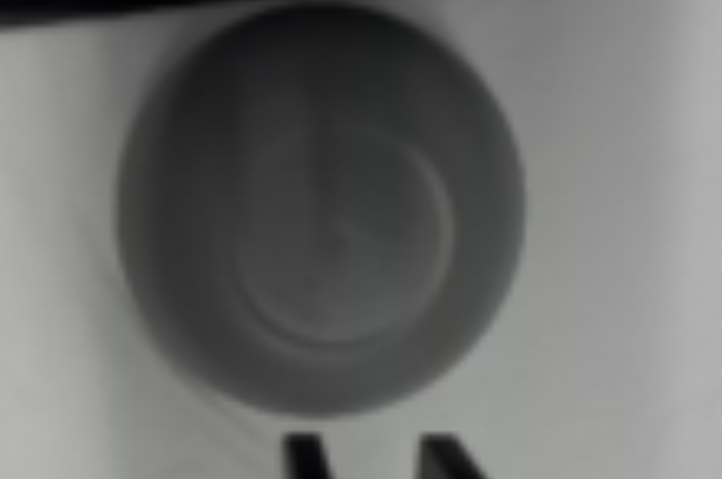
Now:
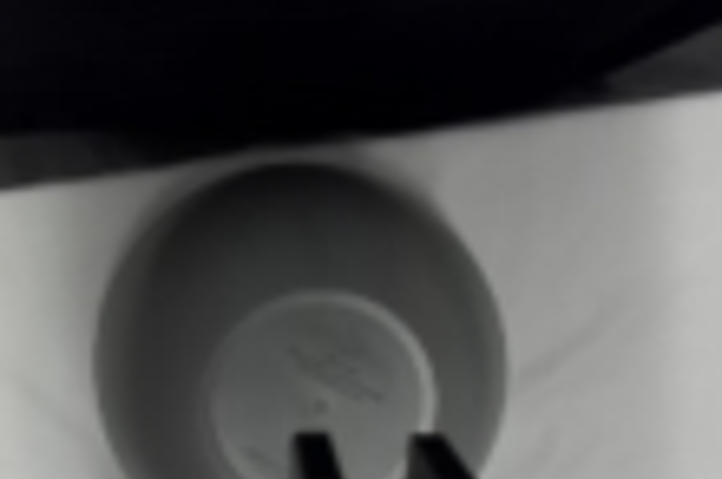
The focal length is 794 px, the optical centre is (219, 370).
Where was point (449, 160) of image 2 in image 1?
[477, 7]
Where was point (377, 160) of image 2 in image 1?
[405, 3]
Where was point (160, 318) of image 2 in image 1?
[186, 155]
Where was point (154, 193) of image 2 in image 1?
[179, 32]
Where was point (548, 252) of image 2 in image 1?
[567, 108]
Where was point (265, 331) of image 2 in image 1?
[290, 167]
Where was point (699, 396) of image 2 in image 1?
[704, 258]
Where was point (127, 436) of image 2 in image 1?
[150, 277]
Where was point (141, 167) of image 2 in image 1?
[165, 7]
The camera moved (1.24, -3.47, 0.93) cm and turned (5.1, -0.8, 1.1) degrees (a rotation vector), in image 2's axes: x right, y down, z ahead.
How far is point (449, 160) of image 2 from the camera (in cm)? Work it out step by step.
In image 1: (477, 7)
Lens distortion: small
Corrected for the turn = (477, 7) rotated by (-5.1, 0.8, -1.1) degrees = (474, 83)
Parallax in y = 83 - 160 = -77 px
Pixels from centre = 83 - 370 = -287 px
Depth = (focal length · move down - pixels from centre · move ahead) / parallax = (794 · (-3.47) - (-287) · 0.93) / (-77) = (-2755.18 - (-266.91)) / (-77) = -2488.27 / (-77) = 32.3 cm
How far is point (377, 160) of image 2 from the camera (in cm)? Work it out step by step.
In image 1: (405, 3)
Lens distortion: small
Corrected for the turn = (405, 3) rotated by (-5.1, 0.8, -1.1) degrees = (404, 81)
Parallax in y = 81 - 160 = -79 px
Pixels from centre = 81 - 370 = -289 px
Depth = (focal length · move down - pixels from centre · move ahead) / parallax = (794 · (-3.47) - (-289) · 0.93) / (-79) = (-2755.18 - (-268.77)) / (-79) = -2486.41 / (-79) = 31.5 cm
